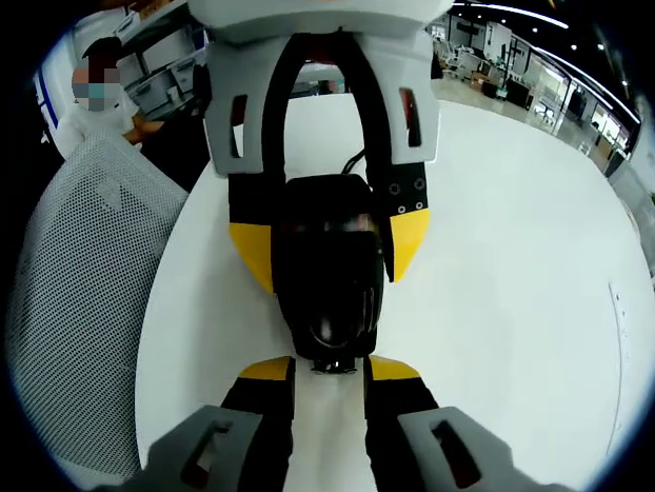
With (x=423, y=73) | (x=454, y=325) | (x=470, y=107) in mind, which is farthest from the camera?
(x=470, y=107)

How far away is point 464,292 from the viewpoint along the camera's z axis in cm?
14.0

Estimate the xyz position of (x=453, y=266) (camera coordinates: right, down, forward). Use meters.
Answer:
(0.097, 0.015, 0.153)

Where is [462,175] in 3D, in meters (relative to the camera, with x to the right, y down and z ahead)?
(0.153, -0.082, 0.211)

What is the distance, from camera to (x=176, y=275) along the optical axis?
0.556 feet

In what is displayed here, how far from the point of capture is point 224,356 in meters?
0.129

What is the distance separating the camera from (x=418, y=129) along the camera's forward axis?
0.080m

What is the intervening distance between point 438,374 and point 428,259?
3.35 inches

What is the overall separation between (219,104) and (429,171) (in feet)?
0.697

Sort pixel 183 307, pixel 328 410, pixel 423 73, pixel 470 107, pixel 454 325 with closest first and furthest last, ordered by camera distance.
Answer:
pixel 423 73, pixel 328 410, pixel 454 325, pixel 183 307, pixel 470 107

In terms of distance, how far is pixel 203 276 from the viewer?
0.166m

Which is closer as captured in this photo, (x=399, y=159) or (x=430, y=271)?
(x=399, y=159)

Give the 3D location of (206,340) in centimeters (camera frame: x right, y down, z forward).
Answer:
(-8.9, 6.9, 13.6)

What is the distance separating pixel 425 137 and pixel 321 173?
0.499 feet

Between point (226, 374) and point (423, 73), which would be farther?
point (226, 374)

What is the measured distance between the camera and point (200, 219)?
204 millimetres

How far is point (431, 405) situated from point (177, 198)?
1.000ft

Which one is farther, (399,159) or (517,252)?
(517,252)

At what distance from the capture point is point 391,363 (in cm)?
8.8

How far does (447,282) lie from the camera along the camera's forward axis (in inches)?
5.75

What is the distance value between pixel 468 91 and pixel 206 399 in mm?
4538

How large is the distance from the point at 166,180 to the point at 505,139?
53.1cm

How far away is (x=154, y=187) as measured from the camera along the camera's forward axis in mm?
199
